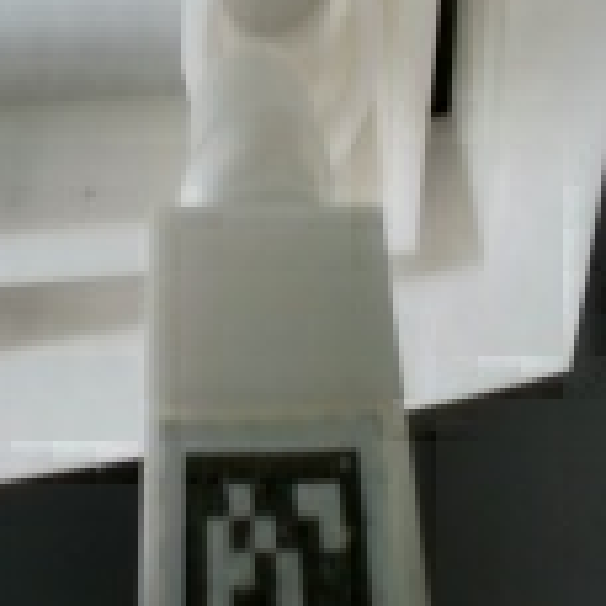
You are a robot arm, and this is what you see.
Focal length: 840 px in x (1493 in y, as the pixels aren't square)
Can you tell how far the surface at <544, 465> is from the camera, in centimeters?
About 23.0 cm.

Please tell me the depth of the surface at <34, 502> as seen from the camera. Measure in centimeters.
About 21.5 cm.

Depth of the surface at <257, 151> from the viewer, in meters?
About 0.100 m.

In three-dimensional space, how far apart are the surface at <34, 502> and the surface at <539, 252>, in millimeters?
About 131 mm.

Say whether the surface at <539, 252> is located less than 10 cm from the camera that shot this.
Nope.

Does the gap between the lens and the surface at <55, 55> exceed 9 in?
Nope.

